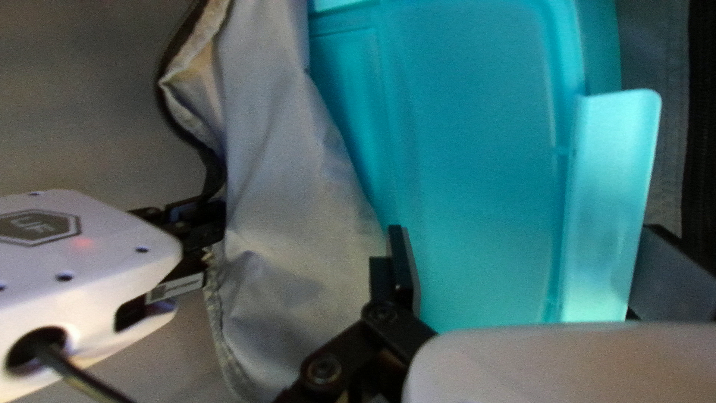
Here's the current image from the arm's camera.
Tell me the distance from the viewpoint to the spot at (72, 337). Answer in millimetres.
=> 159 millimetres or so.
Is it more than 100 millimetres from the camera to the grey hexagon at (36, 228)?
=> Yes
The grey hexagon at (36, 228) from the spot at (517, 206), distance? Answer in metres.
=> Close to 0.216 metres.
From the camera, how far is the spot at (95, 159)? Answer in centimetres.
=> Approximately 61.7 centimetres.
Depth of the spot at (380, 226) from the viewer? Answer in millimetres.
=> Around 222 millimetres.
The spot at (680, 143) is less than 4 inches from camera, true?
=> No
